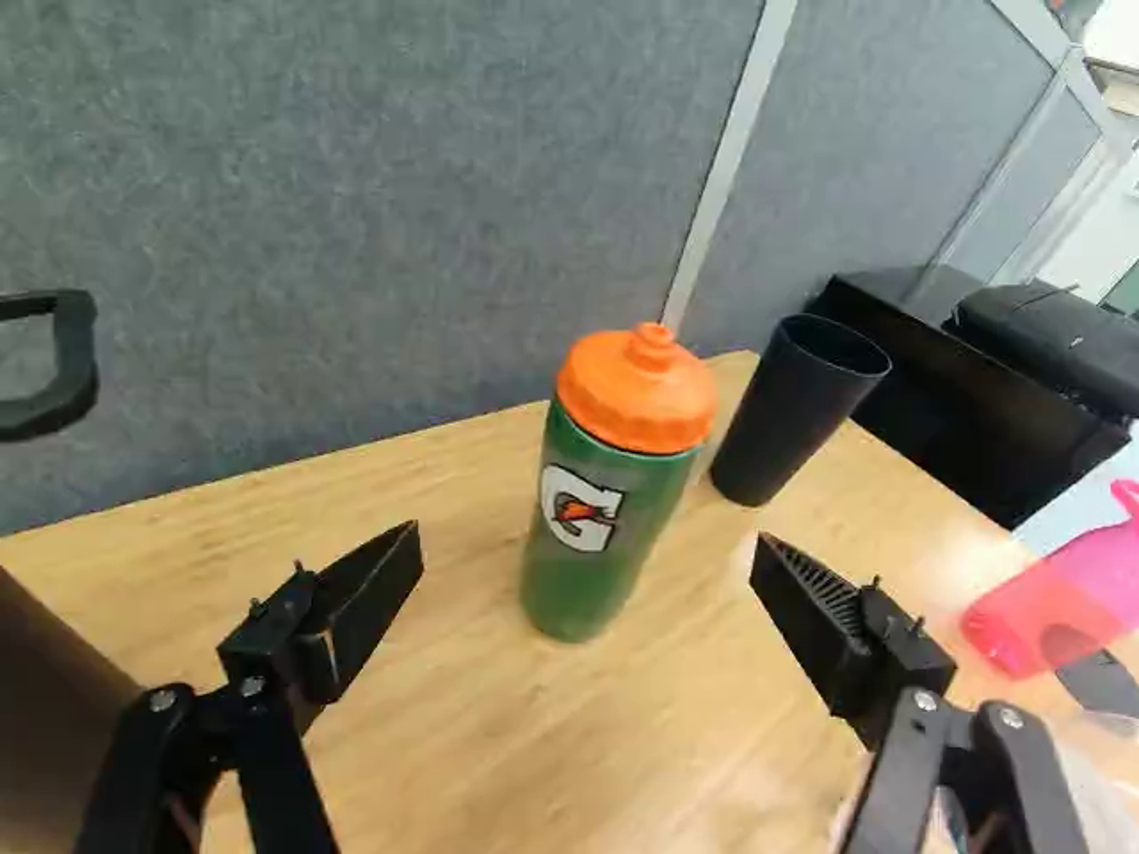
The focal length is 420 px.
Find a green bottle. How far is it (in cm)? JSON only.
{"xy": [634, 404], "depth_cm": 16.2}
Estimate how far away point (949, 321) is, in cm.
63.1
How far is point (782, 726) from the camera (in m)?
0.28
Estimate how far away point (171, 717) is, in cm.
9.4
